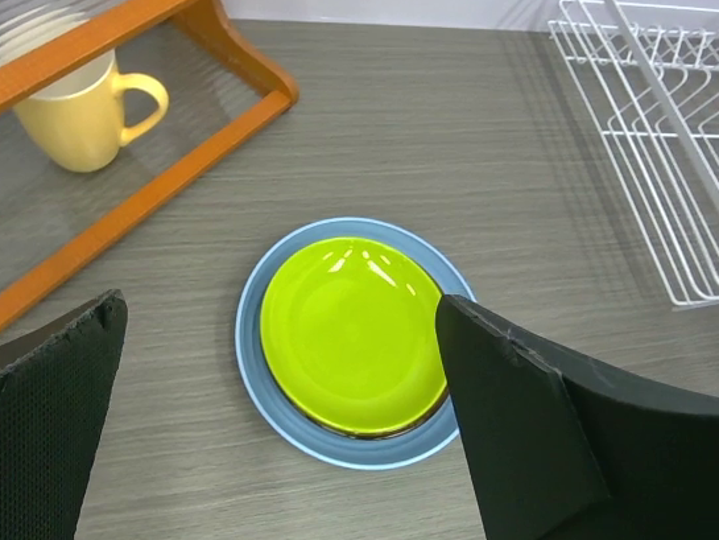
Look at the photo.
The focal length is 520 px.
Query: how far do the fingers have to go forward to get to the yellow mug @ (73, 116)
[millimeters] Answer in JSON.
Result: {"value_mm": 213}
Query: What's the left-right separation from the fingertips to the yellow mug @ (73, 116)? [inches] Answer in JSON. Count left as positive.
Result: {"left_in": 5.9}
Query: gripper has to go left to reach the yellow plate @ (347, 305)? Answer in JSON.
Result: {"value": false}
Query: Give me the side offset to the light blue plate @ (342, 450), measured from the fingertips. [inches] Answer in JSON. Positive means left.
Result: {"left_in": -1.3}
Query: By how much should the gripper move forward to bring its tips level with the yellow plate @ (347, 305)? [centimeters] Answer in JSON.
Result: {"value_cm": 14.1}
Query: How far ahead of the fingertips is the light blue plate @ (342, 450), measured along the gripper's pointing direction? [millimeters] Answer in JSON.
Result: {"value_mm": 35}
